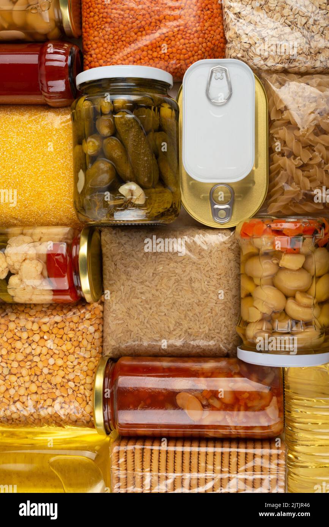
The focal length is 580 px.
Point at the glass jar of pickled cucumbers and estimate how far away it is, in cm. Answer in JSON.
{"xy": [125, 146], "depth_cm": 48.3}
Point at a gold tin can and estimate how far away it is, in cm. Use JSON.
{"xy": [238, 190], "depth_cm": 53.6}
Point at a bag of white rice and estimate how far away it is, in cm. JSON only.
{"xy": [170, 292], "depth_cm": 52.7}
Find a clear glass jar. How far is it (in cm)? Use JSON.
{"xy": [189, 398], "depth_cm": 50.7}
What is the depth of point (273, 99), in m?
0.53
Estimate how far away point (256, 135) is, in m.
0.54
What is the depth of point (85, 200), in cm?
49.1
